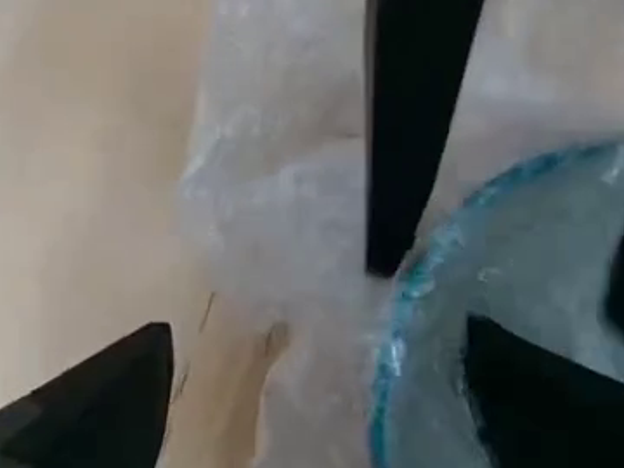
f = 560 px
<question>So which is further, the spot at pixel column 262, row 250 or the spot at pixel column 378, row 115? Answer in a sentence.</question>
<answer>The more distant is the spot at pixel column 262, row 250.</answer>
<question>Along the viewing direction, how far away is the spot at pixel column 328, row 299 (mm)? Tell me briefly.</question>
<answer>Roughly 183 mm from the viewpoint.</answer>
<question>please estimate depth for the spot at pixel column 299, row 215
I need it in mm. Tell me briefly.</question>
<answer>Roughly 185 mm from the viewpoint.</answer>
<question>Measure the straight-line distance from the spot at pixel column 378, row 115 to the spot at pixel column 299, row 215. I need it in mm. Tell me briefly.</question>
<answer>Around 113 mm.</answer>
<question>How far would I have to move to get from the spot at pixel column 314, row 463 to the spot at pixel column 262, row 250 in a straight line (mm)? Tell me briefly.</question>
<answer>Estimated: 70 mm.</answer>
